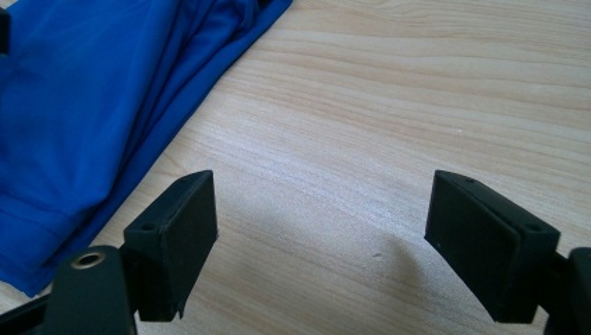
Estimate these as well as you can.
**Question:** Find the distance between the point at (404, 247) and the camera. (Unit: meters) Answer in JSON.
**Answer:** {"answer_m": 0.11}

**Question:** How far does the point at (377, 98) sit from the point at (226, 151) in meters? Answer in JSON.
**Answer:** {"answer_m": 0.08}

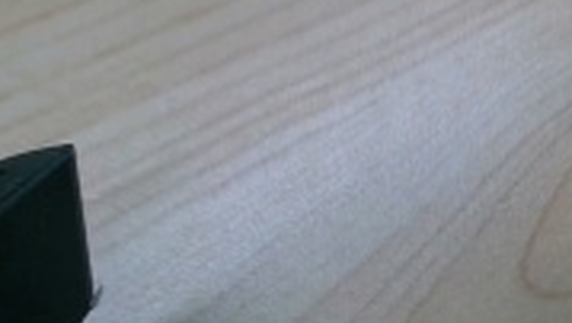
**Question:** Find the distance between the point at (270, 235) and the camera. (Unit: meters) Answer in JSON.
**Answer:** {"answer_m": 0.12}

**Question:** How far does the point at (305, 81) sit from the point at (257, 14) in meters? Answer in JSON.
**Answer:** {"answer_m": 0.02}

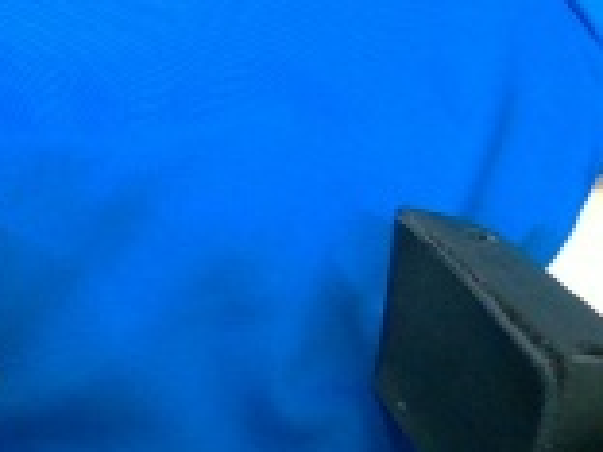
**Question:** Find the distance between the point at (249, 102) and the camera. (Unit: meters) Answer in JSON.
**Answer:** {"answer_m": 0.14}

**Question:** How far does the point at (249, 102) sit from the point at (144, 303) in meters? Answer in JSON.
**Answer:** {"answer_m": 0.04}

